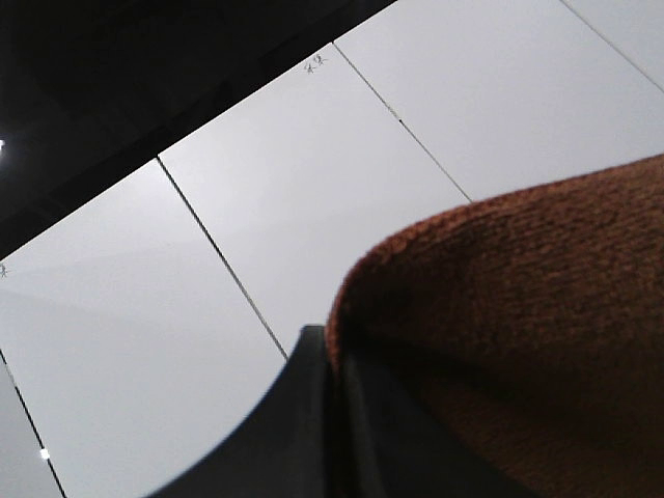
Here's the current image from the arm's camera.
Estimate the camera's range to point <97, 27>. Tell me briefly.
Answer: That's 219.3 centimeters.
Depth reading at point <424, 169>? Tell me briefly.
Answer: 86.0 centimeters or so.
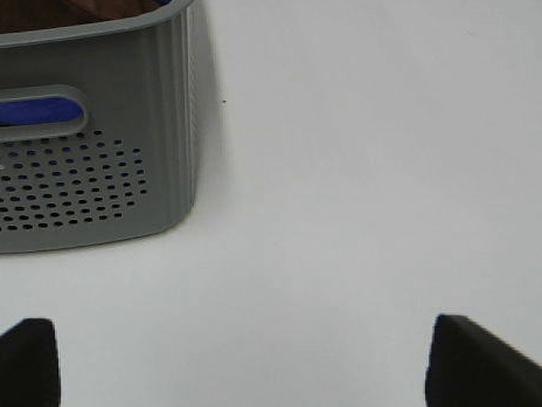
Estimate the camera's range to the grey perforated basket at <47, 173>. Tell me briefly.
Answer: That's 35.8 centimeters.
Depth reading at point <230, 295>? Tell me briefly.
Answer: 41.4 centimeters or so.
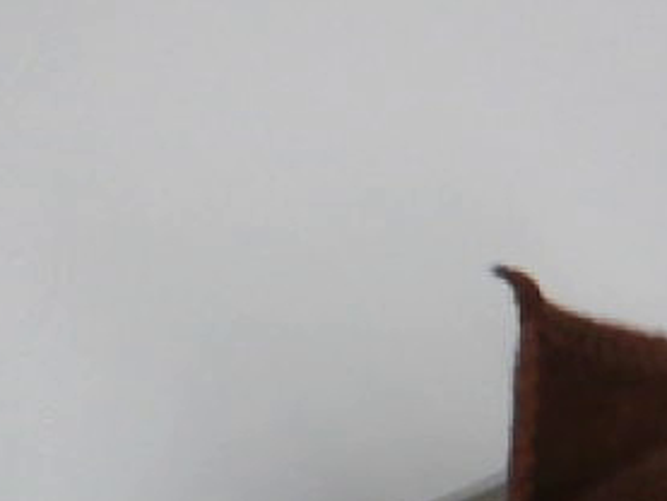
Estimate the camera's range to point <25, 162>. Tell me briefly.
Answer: That's 23.6 centimeters.
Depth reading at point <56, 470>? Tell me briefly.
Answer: 19.1 centimeters or so.
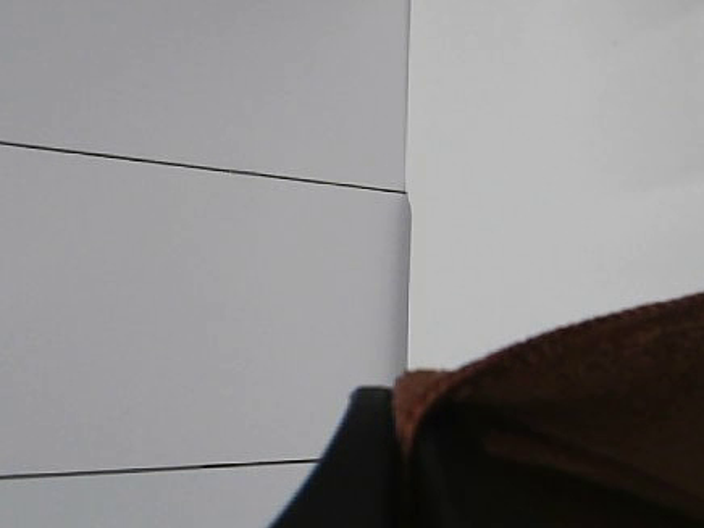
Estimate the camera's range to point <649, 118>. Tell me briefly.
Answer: That's 74.7 centimeters.
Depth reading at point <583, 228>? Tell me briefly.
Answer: 82.8 centimeters or so.
